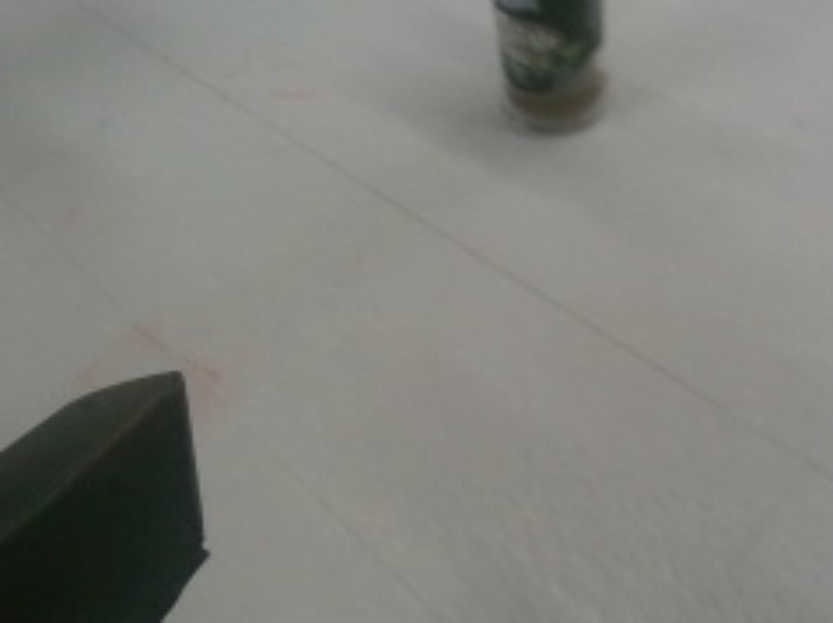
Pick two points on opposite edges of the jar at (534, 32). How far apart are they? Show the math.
Physical size ≈ 3.4 cm
Edges: (497, 33), (598, 31)
Apparent size = sqrt((598 - 497)^2 + (33 - 31)^2) = 101 px
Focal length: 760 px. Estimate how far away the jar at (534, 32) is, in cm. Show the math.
Depth = focal length * physical size / apparent size = 760 * 3.4 / 101 = 25.6 cm
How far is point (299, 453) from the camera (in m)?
0.220
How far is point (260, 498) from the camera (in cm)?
21.3
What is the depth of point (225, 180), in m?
0.291
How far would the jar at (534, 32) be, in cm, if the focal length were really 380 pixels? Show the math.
Depth = focal length * physical size / apparent size = 380 * 3.4 / 101 = 12.8 cm
